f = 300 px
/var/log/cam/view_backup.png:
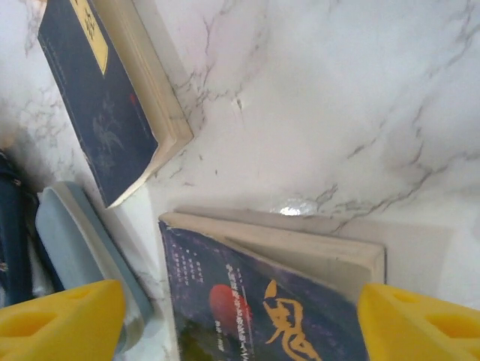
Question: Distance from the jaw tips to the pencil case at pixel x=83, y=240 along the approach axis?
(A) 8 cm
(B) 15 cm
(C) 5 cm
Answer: (B) 15 cm

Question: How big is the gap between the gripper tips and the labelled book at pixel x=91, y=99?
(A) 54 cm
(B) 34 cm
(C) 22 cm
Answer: (C) 22 cm

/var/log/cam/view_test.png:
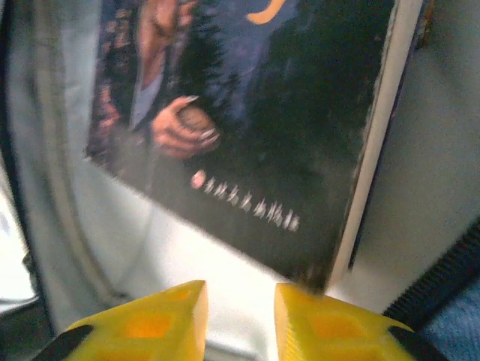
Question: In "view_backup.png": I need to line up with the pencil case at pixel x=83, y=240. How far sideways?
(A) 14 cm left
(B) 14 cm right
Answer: (A) 14 cm left

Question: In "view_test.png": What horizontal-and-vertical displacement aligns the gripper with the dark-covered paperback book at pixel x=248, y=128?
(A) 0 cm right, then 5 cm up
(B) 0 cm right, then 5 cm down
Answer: (A) 0 cm right, then 5 cm up

